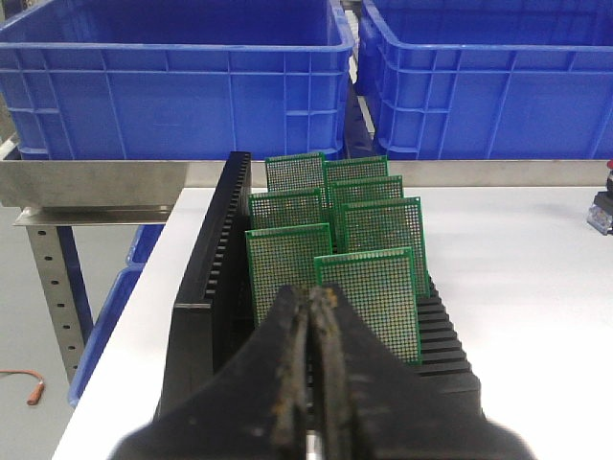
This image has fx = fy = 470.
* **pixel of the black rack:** x=206, y=298
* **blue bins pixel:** x=183, y=78
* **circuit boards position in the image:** x=374, y=288
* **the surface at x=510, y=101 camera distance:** 579mm
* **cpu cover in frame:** no
